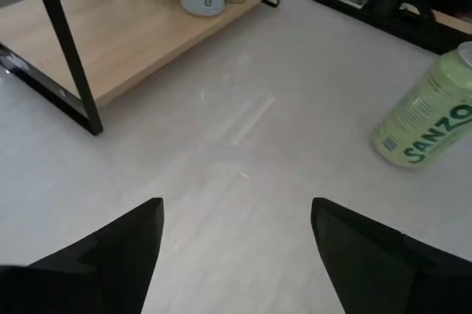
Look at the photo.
if the hand moves 0.2 m straight ahead, does it still fall short of the can located at (x=439, y=112)
True or false? Answer: False
Teleop check: in the wrist view, should I jog up or down to line up with the can located at (x=439, y=112), and how far? A rough figure will do. Use a full sentence. Answer: Measured in the wrist cam image, the can located at (x=439, y=112)'s vertical distance from the end effector's aim line is 0.01 m up.
Side offset from my fingertips to the can located at (x=439, y=112)? A rough figure will do. Use a full sentence. Answer: I need to move sideways to line up with the can located at (x=439, y=112), and the move is 0.19 m right.
